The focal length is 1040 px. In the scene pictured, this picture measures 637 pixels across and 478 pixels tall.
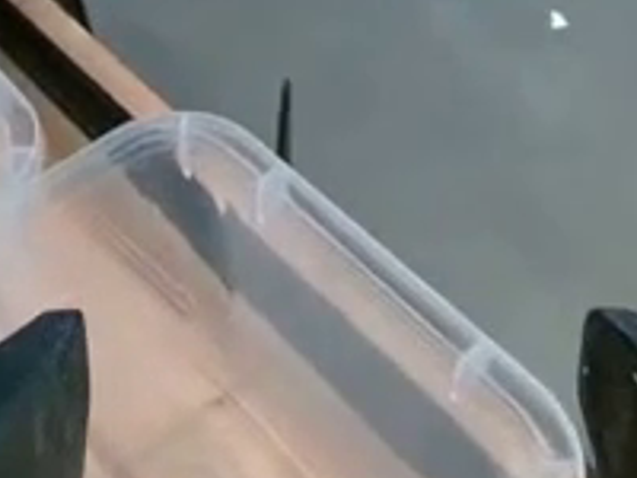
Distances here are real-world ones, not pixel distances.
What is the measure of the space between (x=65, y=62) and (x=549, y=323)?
1.058m

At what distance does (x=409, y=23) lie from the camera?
1896 mm

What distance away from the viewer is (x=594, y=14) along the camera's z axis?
6.198 feet

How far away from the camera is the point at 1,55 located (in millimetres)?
594

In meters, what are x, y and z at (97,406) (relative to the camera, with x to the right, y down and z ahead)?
(-0.097, 0.072, 0.451)

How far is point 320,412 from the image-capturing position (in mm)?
443

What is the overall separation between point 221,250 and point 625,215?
1.239m

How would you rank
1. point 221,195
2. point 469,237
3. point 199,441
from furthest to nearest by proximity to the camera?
point 469,237 → point 199,441 → point 221,195

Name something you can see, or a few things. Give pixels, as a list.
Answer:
- clear bin (272,399)

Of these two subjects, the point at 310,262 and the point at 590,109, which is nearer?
the point at 310,262

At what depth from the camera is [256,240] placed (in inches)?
13.72

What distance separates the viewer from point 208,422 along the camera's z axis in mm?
444

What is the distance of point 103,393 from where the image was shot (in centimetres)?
45.4

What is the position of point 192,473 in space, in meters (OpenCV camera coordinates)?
(-0.053, 0.096, 0.431)

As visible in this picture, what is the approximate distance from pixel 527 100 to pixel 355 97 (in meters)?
0.291

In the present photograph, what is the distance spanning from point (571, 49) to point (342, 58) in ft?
1.324

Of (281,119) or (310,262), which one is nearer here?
(310,262)

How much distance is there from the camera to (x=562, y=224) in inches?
63.15
